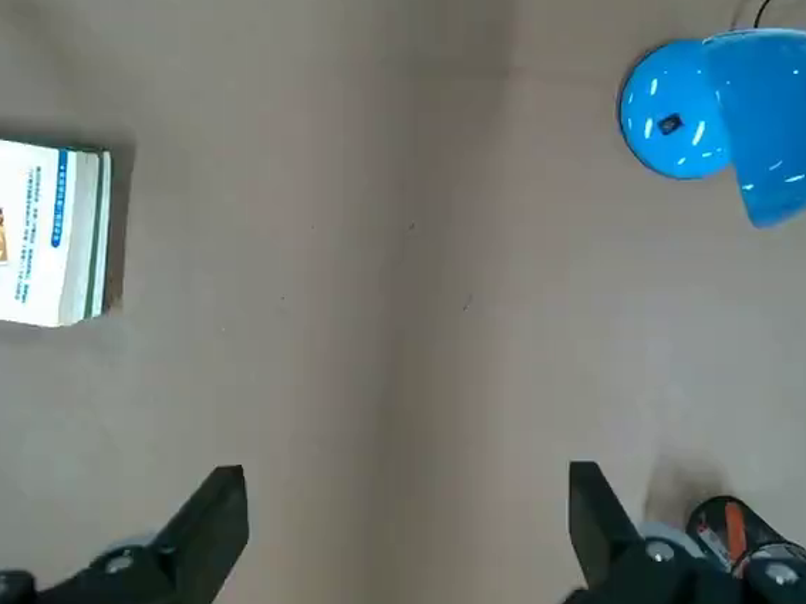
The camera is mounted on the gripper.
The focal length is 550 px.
Camera frame vertical offset sign from the tool axis for the blue lamp - Up
sideways move to the blue lamp - Right 17.1 cm
jaw tips to the blue lamp forward along the gripper's pointing direction - 11.6 cm
